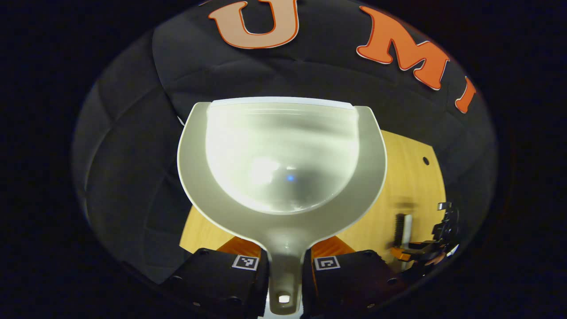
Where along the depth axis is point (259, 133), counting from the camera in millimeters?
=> 158mm
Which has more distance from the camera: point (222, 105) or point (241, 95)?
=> Point (241, 95)
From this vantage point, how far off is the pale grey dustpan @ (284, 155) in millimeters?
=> 158mm
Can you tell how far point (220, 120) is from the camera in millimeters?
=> 155mm
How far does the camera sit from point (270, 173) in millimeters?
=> 154mm
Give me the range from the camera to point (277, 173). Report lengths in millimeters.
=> 154mm
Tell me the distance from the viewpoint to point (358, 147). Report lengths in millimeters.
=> 153mm
